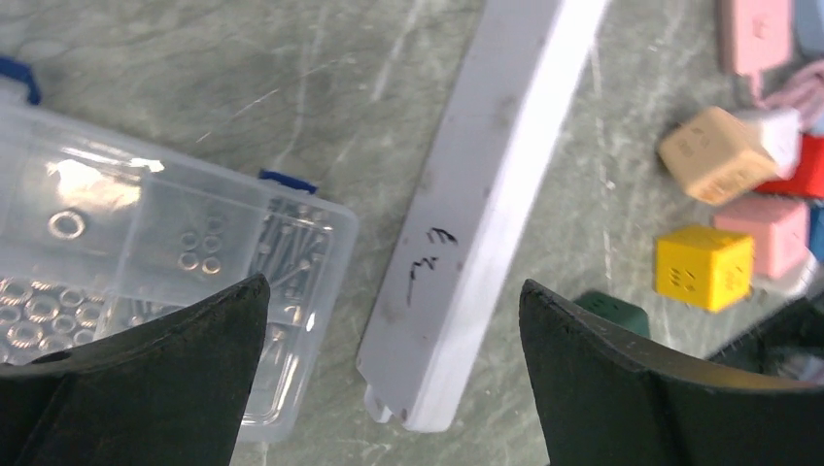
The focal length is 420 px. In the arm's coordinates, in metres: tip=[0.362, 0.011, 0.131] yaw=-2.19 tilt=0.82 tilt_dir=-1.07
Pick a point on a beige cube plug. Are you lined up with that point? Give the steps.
Beige cube plug: pixel (716, 159)
Going straight down, the gripper lands at: (333, 244)
Gap right in the picture ≈ 0.311 m
Gap up in the picture ≈ 0.048 m
Picture right, in the arm's axes = (cos(yaw), sin(yaw)) = (cos(-2.19), sin(-2.19)) = (-0.580, -0.814)
Picture up, in the arm's axes = (-sin(yaw), cos(yaw)) = (0.814, -0.580)
Move = gap right × picture right + gap up × picture up = 0.311 × (-0.580, -0.814) + 0.048 × (0.814, -0.580) = (-0.141, -0.281) m
Target = tip + move = (0.362, 0.011) + (-0.141, -0.281) = (0.221, -0.270) m
Length of the move = √((-0.141)² + (-0.281)²) = 0.314 m
Lined up (within 0.02 m)? 0.314 ≥ 0.02, so no
